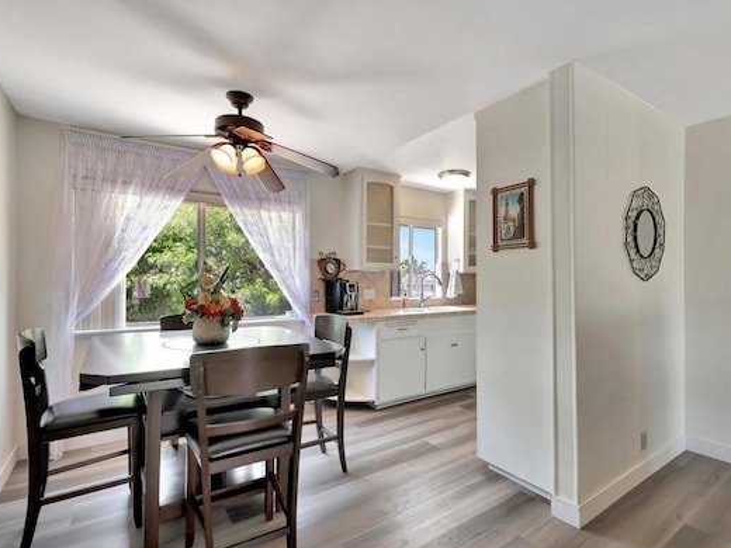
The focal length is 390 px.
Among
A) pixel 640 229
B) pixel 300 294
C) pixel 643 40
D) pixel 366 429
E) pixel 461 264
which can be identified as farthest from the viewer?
pixel 461 264

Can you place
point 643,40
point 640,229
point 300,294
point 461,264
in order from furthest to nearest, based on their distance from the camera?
point 461,264
point 300,294
point 640,229
point 643,40

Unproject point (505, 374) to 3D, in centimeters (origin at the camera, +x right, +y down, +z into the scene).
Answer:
(87, 62, 234)

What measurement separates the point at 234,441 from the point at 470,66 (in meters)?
2.16

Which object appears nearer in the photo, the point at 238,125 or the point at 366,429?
the point at 238,125

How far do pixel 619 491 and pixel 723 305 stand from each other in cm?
153

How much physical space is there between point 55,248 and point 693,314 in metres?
4.62

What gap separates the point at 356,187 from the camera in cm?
399

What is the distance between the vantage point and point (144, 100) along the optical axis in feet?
8.21

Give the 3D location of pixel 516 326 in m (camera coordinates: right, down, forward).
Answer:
(0.91, 0.32, 2.26)

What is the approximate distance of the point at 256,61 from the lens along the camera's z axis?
6.65 ft

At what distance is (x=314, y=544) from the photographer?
6.00 ft

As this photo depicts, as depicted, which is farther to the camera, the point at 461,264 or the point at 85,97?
the point at 461,264

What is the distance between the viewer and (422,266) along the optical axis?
4.85 meters

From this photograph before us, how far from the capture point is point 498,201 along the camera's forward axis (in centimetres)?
236

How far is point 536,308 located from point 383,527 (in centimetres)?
141

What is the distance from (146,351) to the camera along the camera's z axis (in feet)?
6.80

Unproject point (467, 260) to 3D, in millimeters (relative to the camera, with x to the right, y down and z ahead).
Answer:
(1276, -161, 4728)

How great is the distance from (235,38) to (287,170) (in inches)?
76.2

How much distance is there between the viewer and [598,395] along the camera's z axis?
2044mm

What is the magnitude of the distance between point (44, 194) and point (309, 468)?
2.69m

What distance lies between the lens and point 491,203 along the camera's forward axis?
7.91 ft

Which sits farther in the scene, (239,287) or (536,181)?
(239,287)
